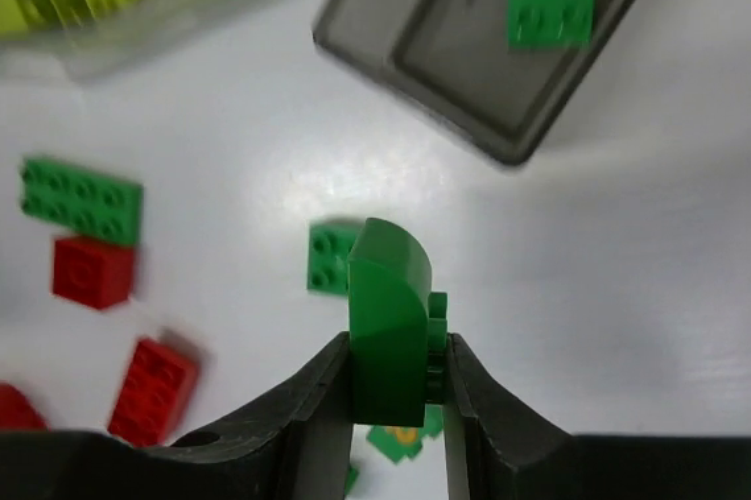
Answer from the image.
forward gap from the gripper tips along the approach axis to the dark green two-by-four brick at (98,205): 4in.
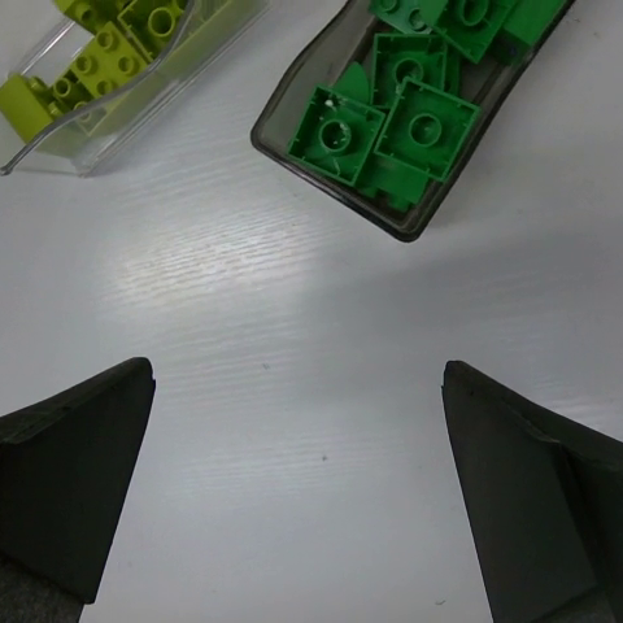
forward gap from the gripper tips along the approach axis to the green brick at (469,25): 5in.
